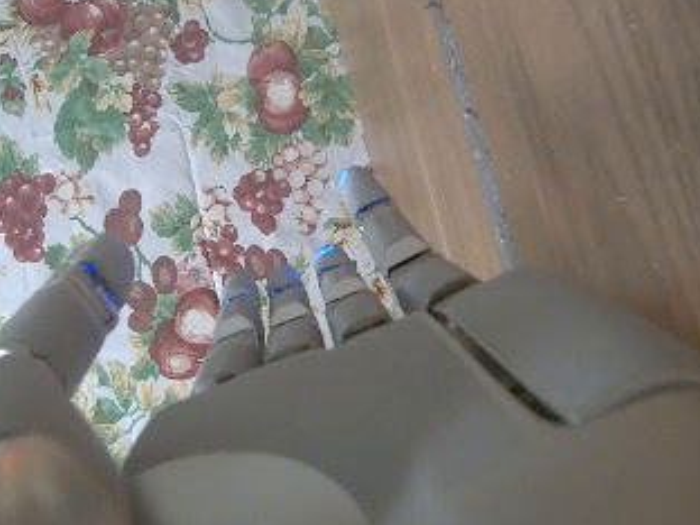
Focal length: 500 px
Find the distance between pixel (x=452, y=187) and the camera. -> Maybe 13.1 in.
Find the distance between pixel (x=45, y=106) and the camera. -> Maybe 19.4 in.
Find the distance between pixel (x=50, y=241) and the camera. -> Maybe 19.1 in.
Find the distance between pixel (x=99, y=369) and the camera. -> Maybe 19.1 in.
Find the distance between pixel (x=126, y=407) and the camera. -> Maybe 19.2 in.
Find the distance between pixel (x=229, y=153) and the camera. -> Maybe 20.4 in.
